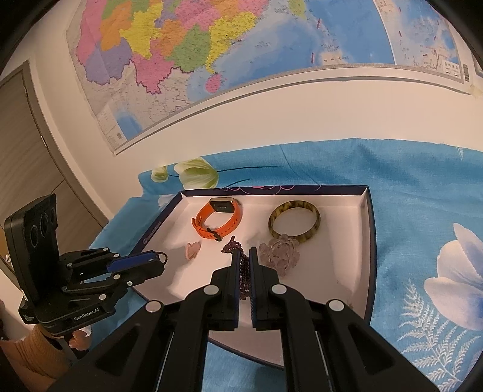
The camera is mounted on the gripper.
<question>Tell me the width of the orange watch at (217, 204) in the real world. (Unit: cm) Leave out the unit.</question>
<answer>6.8</answer>
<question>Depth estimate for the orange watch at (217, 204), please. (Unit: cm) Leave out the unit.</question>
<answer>26.8</answer>
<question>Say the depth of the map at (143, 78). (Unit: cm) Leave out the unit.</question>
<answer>27.8</answer>
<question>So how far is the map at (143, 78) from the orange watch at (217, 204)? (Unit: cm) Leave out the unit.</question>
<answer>32.2</answer>
